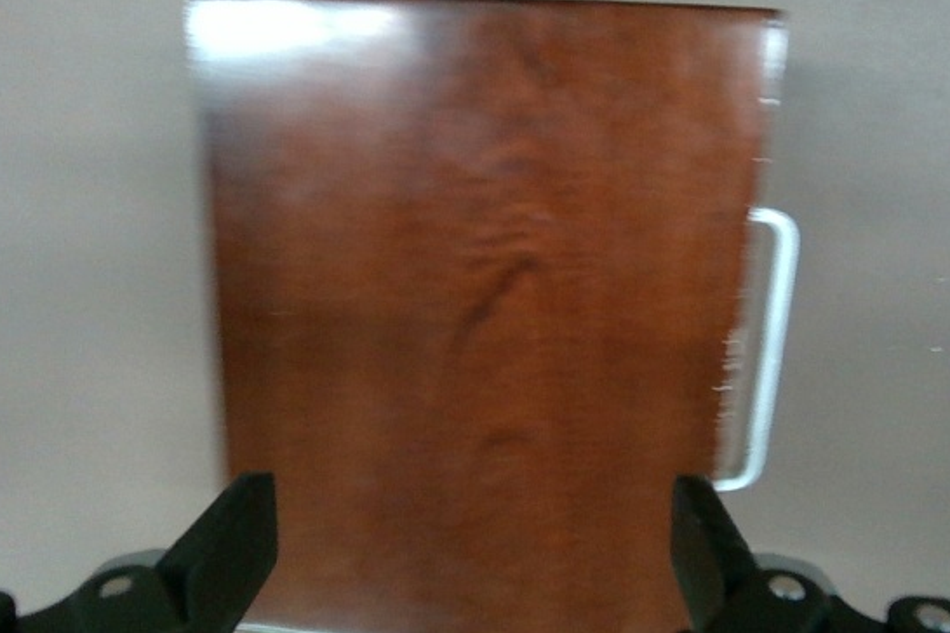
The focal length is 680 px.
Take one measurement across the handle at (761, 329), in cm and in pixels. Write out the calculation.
Actual span ≈ 23.2 cm
Edges: (740, 488), (777, 210)
Apparent span = √((777 − 740)² + (488 − 210)²) = 280 px
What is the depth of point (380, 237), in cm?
31.8
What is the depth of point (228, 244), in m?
0.327
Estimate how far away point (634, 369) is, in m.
0.319
